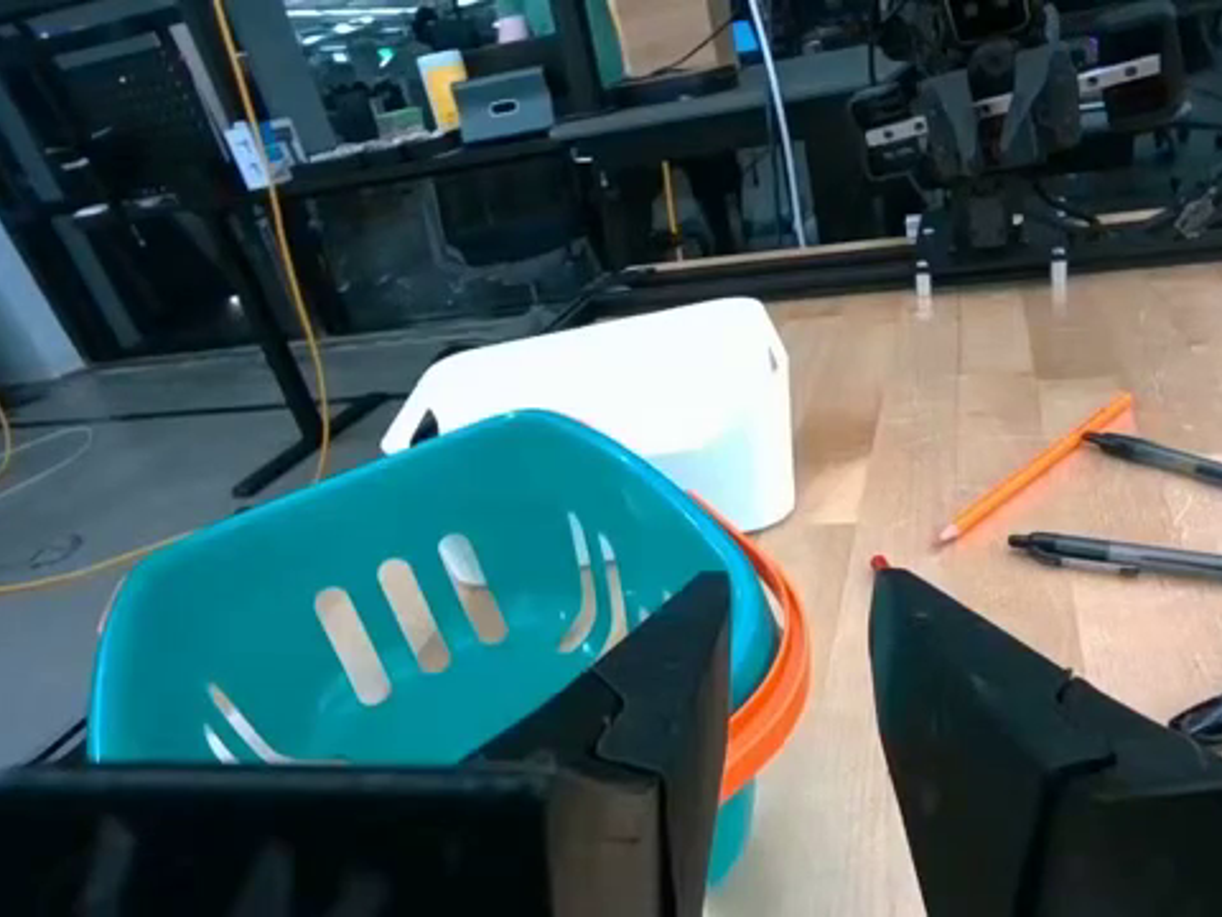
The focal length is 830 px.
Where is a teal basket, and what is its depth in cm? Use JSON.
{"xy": [370, 620], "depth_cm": 35.1}
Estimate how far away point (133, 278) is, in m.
3.795
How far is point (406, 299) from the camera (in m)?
3.541
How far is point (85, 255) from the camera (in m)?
3.768
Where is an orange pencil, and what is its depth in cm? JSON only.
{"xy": [1009, 487], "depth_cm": 40.3}
